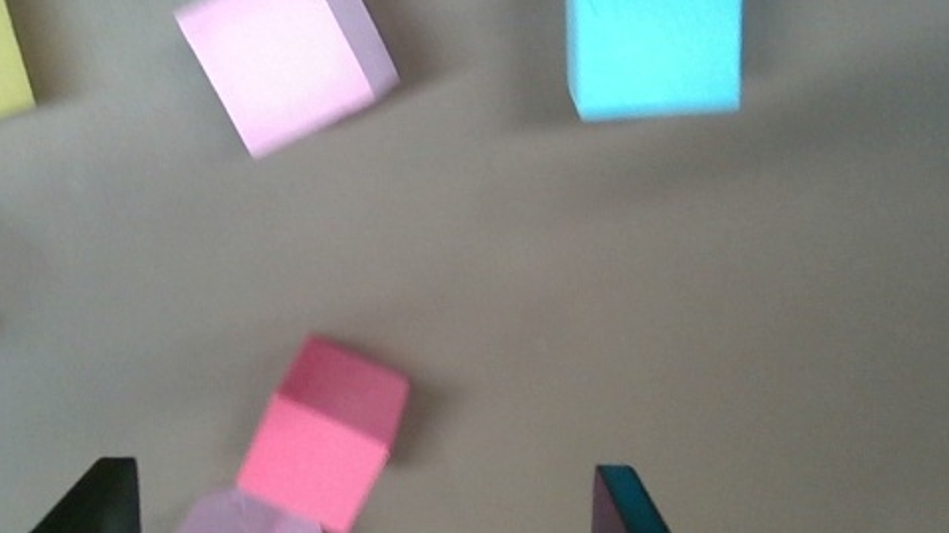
Operator: Turning the photo upside down by spinning it 180 degrees, on which side would the red block at (325, 434) appear, left or right?
Robot: right
Operator: Poking the red block at (325, 434) so it moves away from the image's vertical centre line: right or left side?
Robot: right
